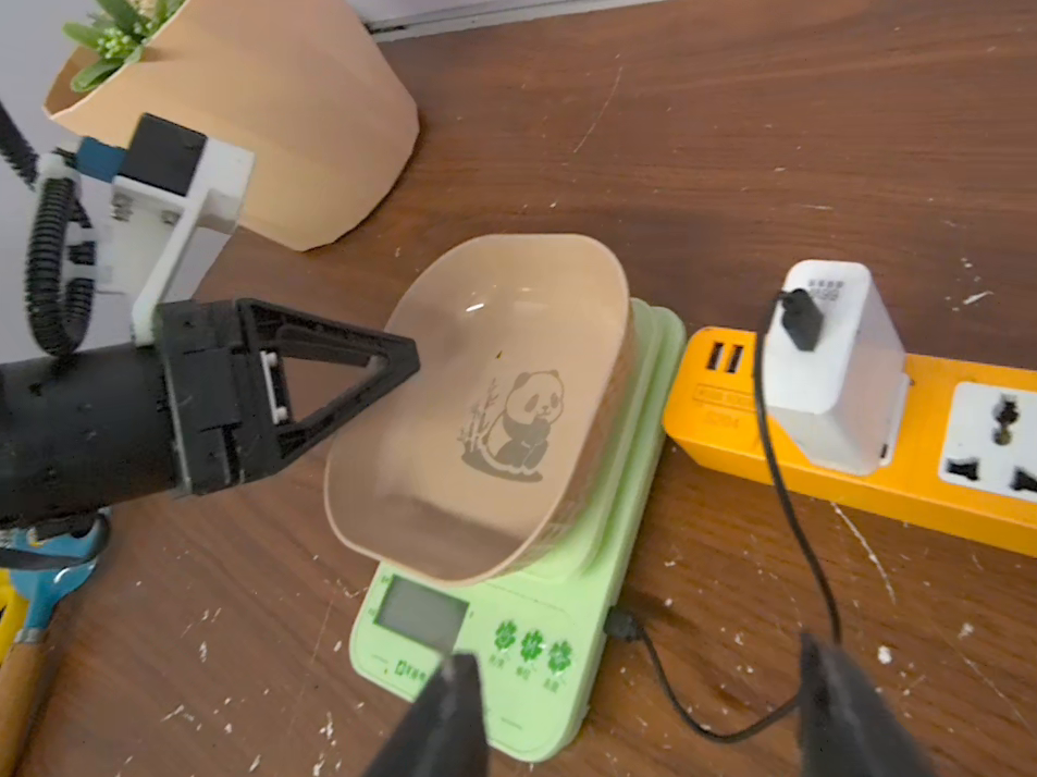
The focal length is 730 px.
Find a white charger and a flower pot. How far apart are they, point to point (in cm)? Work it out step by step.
White charger: pixel (840, 382), depth ~ 21.9 cm
Flower pot: pixel (268, 70), depth ~ 48.0 cm
Offset in the image plane ~ 33.6 cm
Depth offset = 48.0 - 21.9 = 26.1 cm
Straight-line distance = sqrt(offset in the image plane**2 + depth offset**2) = sqrt(33.6**2 + 26.1**2) = 42.5 cm
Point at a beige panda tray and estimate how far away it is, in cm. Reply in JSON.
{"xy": [456, 482], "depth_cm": 34.1}
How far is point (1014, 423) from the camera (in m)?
0.236
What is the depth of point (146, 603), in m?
0.473
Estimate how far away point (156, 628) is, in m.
0.455
